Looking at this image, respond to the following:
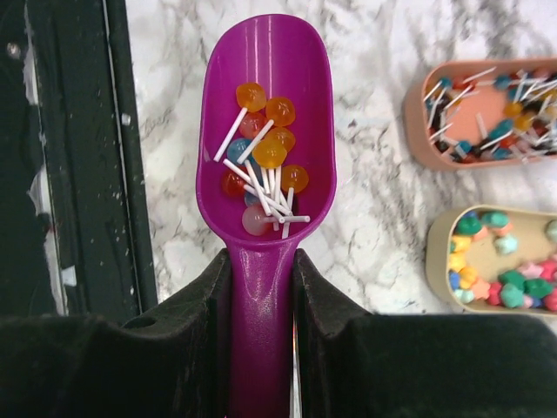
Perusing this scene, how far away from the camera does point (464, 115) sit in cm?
36.2

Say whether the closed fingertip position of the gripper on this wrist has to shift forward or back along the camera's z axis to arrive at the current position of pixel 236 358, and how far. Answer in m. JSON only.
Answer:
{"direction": "back", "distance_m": 0.031}

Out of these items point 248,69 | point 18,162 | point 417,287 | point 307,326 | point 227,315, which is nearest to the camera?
point 307,326

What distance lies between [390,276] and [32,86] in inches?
15.05

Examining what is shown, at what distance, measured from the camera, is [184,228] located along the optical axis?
0.320 meters

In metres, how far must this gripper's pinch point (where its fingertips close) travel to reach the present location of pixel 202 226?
0.187

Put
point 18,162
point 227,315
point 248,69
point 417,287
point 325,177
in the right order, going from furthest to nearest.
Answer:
point 417,287 > point 18,162 > point 248,69 > point 325,177 > point 227,315

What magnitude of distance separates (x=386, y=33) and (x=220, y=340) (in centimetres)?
37.0

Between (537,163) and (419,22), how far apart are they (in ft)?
0.679

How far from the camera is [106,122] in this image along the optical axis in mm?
314

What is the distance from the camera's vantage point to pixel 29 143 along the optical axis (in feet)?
0.984

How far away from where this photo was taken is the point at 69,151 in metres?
0.307

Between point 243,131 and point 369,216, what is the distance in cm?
22.6

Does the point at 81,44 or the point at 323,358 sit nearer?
the point at 323,358

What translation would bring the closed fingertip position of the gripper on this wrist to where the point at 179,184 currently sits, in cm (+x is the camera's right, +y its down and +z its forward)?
(-9.0, -4.5, 17.2)

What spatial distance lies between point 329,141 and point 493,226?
28.9 cm

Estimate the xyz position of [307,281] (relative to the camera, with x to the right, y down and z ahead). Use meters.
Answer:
(0.008, 0.022, 0.105)

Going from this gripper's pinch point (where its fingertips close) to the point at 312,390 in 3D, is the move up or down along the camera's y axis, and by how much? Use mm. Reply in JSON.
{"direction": "down", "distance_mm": 17}

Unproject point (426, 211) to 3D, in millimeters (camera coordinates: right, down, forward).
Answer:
(154, 0, 358)

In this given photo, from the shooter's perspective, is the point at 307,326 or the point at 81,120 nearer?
the point at 307,326

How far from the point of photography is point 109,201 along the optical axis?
1.021ft

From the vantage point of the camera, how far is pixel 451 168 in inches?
12.92

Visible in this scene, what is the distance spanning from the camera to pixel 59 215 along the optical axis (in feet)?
0.995

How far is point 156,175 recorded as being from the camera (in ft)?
1.043

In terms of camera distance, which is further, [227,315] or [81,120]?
[81,120]

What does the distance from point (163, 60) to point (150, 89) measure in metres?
0.030

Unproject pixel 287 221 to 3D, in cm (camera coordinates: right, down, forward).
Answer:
(0.3, 0.4, 13.7)
